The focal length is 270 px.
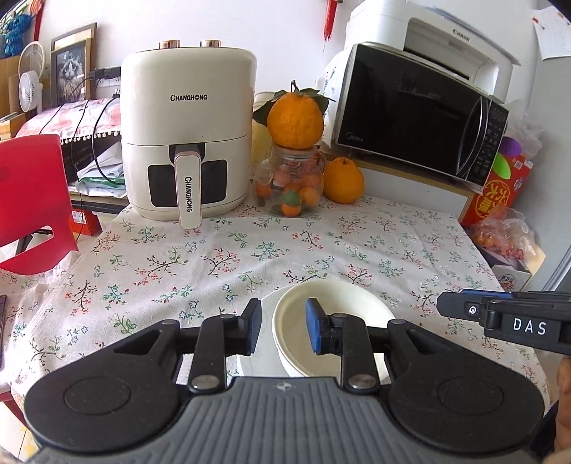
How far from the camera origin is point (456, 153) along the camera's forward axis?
55.0 cm

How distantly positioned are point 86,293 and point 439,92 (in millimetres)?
779

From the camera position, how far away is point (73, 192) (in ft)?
2.332

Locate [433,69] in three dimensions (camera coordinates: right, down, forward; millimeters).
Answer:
(338, -391, 432)

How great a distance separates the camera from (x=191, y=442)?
0.128 ft

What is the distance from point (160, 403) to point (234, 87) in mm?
415

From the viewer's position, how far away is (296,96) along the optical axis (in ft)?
1.300

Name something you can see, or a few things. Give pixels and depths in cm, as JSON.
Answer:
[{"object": "large orange", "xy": [295, 120], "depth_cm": 39.5}]

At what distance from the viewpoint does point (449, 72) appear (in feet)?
1.432

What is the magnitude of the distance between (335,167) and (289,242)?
226mm

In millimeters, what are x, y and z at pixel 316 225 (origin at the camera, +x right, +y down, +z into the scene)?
(60, -31, 486)

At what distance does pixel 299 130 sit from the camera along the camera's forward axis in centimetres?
40.3

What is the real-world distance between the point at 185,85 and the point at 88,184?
2.040ft

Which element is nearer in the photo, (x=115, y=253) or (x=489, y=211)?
(x=115, y=253)

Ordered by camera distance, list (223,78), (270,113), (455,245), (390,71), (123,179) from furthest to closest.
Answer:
1. (123,179)
2. (455,245)
3. (390,71)
4. (270,113)
5. (223,78)

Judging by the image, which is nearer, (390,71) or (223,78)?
(223,78)

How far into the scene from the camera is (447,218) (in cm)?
63.9

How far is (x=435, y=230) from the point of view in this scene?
581mm
